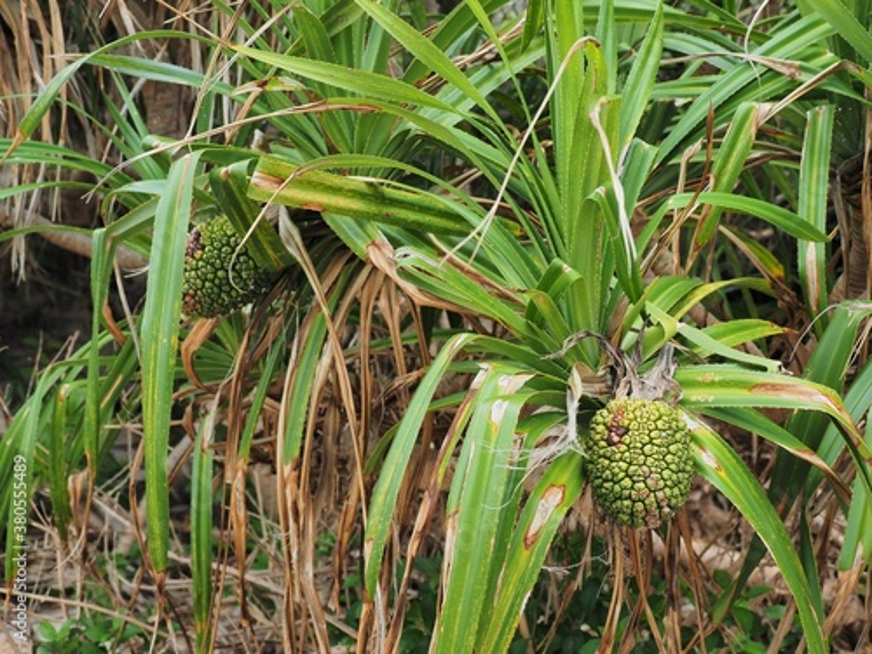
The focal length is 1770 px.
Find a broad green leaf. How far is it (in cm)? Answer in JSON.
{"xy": [164, 349], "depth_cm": 293.0}
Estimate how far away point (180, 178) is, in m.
3.013
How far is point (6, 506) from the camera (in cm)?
407.5
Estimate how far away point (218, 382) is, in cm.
407.1
